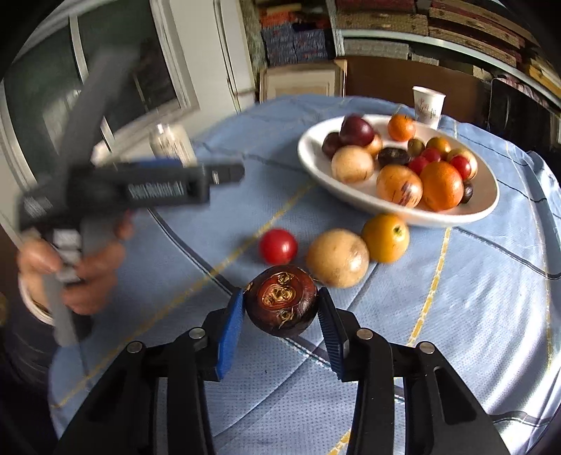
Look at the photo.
Measured from the camera, the farther of the white drink can located at [171, 143] and the red tomato located at [278, 246] is the white drink can.
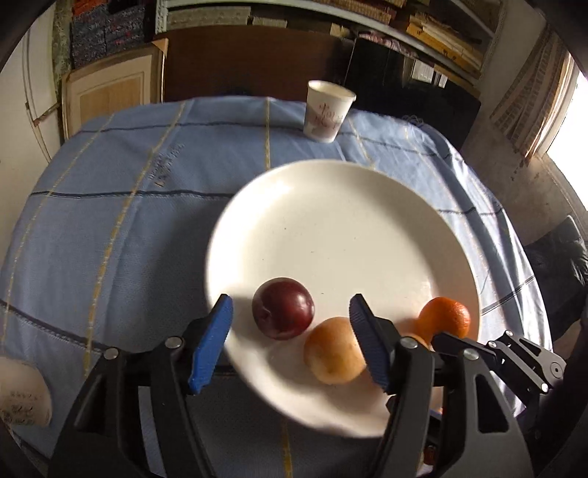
Measured from the camera, the farther of the white plate located at [330, 228] and the dark red plum located at [283, 308] is the white plate.
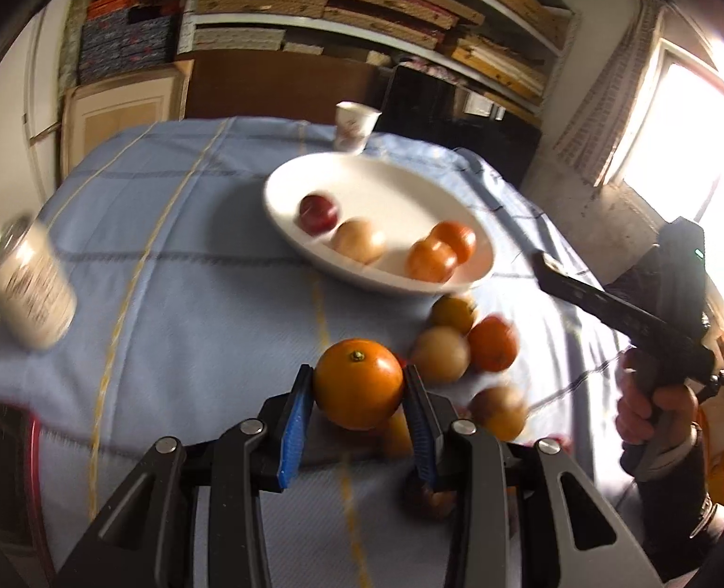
Measured from the camera, the farther of the bowl located at [474, 279] and the desk located at [197, 298] is the bowl.
